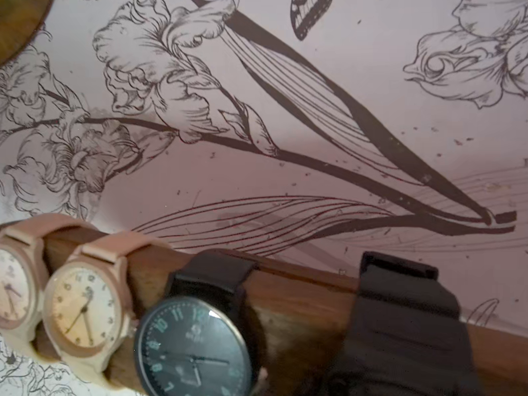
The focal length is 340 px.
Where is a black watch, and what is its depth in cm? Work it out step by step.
Position in the image: (196, 343)
Endpoints: (134, 342), (256, 338)
Size in the image = √((256 - 134)² + (342 - 338)²) = 122 px
True size ≈ 4.0 cm
Distance = focal length × true size / size in the image = 340 × 4.0 / 122 = 11.1 cm
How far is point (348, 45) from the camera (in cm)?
18.9
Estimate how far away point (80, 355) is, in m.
0.11
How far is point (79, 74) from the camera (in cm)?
24.3
